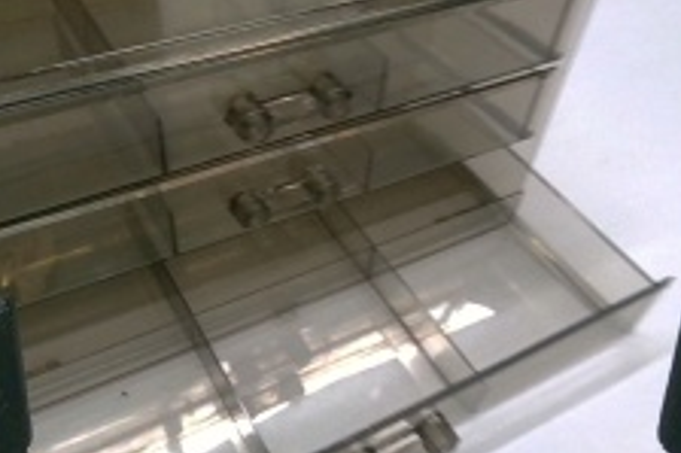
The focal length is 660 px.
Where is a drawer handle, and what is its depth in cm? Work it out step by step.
Position in the image: (253, 117)
Edge pixels: (226, 123), (350, 93)
Apparent size = √((350 − 226)² + (123 − 93)²) = 128 px
True size ≈ 3.6 cm
Distance = focal length × true size / apparent size = 660 × 3.6 / 128 = 18.6 cm
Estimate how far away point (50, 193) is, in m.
0.17
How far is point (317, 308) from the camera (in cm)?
24.4
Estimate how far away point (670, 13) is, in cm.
41.1
